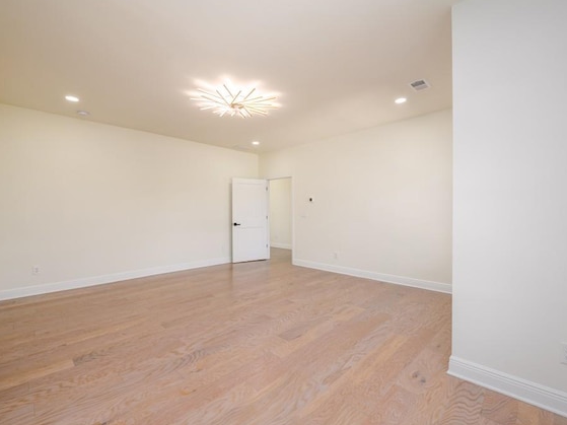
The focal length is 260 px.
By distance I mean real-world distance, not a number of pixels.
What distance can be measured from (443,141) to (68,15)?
14.8 ft

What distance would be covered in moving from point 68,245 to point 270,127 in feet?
12.7

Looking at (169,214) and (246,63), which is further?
(169,214)

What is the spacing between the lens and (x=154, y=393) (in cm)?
179

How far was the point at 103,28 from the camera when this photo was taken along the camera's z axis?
2.16 metres

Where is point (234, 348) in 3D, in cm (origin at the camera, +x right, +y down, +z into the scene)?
(-44, 124, 236)

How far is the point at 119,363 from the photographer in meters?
2.15

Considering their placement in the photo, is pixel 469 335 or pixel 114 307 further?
pixel 114 307

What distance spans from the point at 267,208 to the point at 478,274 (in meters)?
5.26

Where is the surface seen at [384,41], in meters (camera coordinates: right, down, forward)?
(0.91, -1.53, 2.29)

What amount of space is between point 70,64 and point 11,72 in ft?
2.57

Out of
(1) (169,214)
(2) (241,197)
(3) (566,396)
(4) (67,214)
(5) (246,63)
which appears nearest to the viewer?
(3) (566,396)

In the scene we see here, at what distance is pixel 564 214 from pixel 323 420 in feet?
6.25

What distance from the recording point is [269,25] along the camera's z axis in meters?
2.12

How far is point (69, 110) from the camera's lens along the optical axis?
12.9 ft

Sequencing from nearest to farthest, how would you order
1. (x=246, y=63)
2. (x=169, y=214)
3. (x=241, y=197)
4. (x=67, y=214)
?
(x=246, y=63) → (x=67, y=214) → (x=169, y=214) → (x=241, y=197)

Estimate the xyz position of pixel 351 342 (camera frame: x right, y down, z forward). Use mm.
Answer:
(652, 1240, 2445)

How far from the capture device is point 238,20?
206 cm

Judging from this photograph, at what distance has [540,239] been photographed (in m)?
1.59

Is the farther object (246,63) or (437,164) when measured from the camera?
(437,164)

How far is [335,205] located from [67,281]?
482cm

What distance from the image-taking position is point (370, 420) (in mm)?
1525

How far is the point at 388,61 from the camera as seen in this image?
8.53 feet
